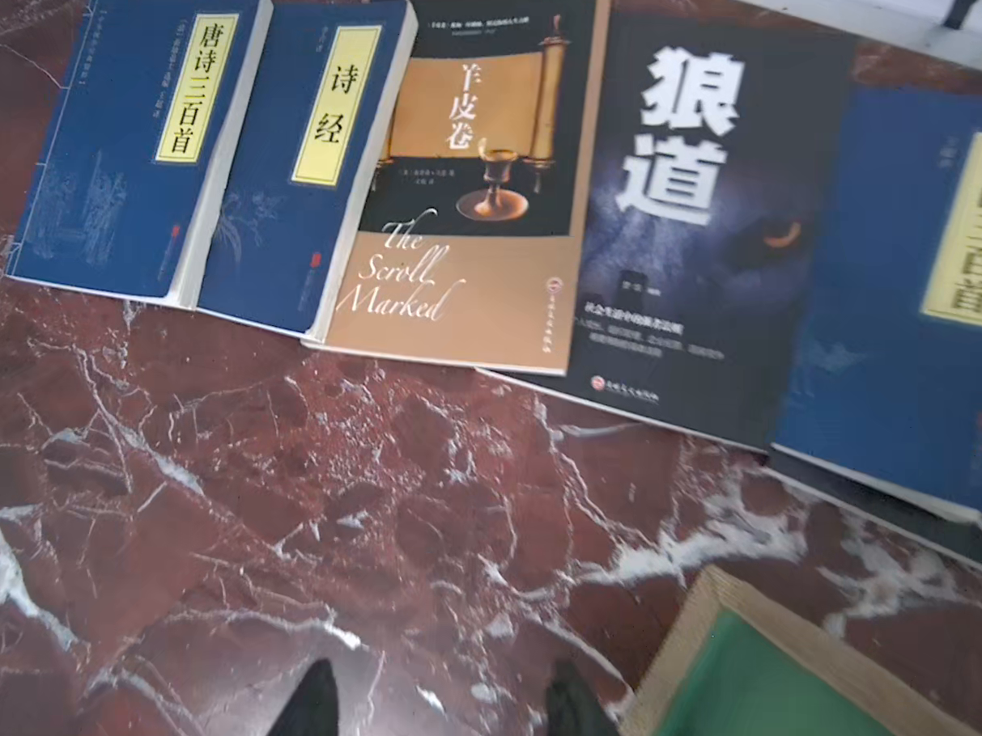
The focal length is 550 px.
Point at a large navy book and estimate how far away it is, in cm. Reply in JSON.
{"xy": [724, 103], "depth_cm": 29.2}
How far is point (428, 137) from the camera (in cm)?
31.3
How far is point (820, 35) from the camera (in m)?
0.287
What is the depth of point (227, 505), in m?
0.306
